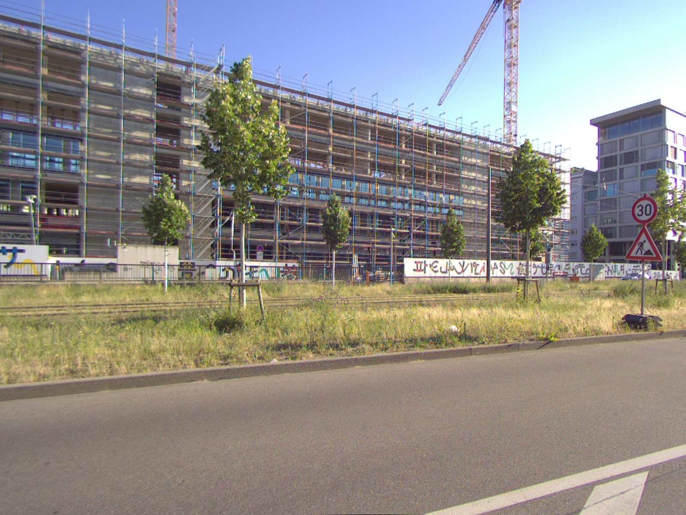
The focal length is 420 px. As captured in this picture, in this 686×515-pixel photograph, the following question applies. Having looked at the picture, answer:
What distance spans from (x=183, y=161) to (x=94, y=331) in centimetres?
3801

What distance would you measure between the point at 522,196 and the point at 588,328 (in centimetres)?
712

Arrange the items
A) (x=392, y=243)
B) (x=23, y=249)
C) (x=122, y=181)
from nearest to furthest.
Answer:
(x=23, y=249), (x=122, y=181), (x=392, y=243)

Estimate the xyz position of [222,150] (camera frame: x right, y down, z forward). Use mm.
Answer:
(-2503, -2151, 9047)

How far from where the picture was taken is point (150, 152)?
4136 centimetres

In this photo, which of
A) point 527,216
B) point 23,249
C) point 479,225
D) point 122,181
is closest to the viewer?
point 527,216

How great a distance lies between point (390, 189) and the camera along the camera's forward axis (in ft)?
178

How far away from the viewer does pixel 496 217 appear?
47.9ft

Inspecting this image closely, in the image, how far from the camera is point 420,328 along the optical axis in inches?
331

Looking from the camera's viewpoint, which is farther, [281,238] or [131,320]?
[281,238]

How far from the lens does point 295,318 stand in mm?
8712

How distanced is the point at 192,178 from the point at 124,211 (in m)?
6.76

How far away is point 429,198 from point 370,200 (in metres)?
8.97

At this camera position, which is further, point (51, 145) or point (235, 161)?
point (51, 145)

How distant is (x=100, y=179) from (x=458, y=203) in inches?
1678

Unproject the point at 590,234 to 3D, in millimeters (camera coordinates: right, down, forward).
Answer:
(25477, -2266, 41738)

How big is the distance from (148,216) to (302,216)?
87.8 feet

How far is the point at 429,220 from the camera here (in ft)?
189

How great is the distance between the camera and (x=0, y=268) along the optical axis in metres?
30.5

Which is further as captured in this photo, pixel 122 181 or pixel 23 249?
pixel 122 181

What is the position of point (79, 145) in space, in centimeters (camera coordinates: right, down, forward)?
(-2295, -942, 3880)

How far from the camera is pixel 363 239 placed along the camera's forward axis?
52743 millimetres

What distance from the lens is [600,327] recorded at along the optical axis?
824cm
